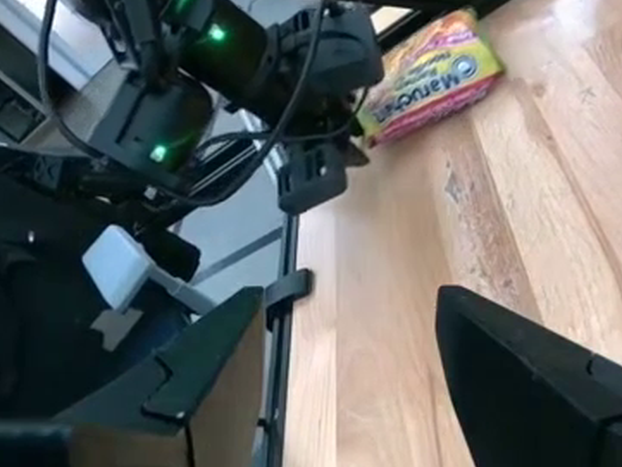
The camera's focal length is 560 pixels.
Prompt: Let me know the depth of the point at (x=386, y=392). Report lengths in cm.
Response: 34.9 cm

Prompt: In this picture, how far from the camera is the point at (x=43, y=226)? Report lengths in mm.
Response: 1113 mm

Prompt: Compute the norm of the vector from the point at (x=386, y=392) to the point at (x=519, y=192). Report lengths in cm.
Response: 15.8 cm

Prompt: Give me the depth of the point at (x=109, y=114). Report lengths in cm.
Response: 35.3 cm

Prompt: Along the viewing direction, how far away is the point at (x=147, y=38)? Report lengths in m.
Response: 0.327 m

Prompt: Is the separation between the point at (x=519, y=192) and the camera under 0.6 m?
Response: yes

